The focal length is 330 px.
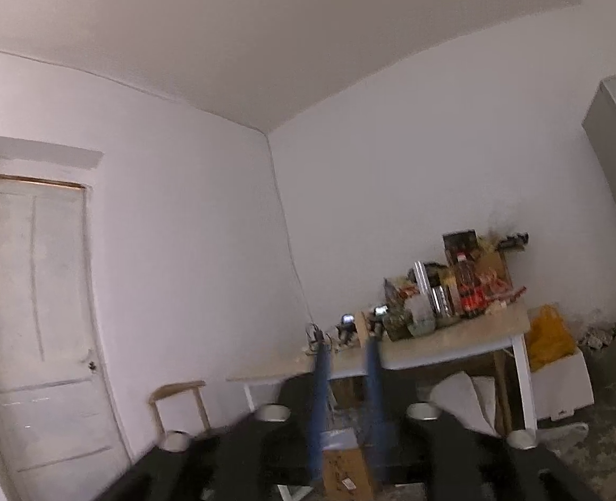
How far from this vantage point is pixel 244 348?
6.879 feet

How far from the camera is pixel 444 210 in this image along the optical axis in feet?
6.79

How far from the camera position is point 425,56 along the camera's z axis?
7.292 ft

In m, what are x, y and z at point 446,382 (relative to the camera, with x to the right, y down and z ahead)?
(0.643, 0.619, 1.346)

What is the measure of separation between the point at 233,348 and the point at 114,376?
2.708ft

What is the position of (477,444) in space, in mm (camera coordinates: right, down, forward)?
(38, 45, 58)

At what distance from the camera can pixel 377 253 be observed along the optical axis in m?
2.34

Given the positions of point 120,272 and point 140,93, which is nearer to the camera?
point 120,272

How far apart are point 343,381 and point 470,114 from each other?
2.02 m

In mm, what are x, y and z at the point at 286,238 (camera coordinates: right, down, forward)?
(-191, -105, 2863)

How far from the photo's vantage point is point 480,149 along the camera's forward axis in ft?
6.38

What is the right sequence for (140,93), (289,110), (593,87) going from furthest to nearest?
1. (289,110)
2. (140,93)
3. (593,87)

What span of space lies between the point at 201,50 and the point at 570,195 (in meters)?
2.68

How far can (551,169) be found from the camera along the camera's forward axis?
5.409 feet

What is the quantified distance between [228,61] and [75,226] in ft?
5.11

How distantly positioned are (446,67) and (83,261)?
9.339ft

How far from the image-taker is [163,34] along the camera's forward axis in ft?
5.54

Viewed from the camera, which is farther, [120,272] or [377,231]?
[377,231]

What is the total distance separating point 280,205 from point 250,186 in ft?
1.19

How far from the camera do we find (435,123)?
2.15 meters

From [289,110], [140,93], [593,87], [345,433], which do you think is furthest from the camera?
[289,110]

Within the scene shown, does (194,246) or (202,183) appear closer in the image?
(194,246)

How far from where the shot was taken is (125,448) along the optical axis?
137.3 centimetres
